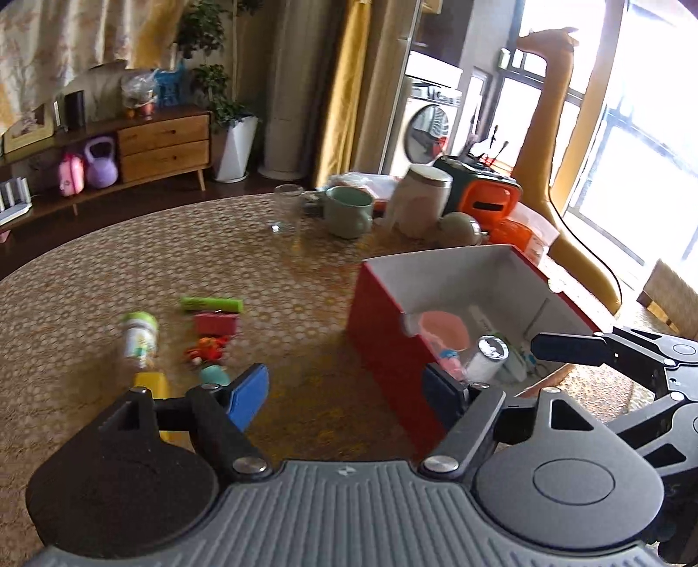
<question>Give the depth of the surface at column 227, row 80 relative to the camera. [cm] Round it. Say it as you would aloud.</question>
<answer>One hundred forty-seven centimetres.</answer>
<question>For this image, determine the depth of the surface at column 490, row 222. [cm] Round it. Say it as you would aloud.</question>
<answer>Sixty-nine centimetres.</answer>
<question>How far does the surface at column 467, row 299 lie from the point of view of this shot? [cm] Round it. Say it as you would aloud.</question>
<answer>Fifty centimetres.</answer>
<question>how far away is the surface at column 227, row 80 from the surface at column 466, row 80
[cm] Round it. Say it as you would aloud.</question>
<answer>One hundred seventy-six centimetres.</answer>
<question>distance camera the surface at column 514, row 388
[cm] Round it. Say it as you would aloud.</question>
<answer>Thirty-eight centimetres.</answer>
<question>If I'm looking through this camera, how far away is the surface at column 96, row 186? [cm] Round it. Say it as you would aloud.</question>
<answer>One hundred twenty-three centimetres.</answer>
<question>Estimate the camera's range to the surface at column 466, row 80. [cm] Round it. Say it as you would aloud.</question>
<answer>Two hundred four centimetres.</answer>
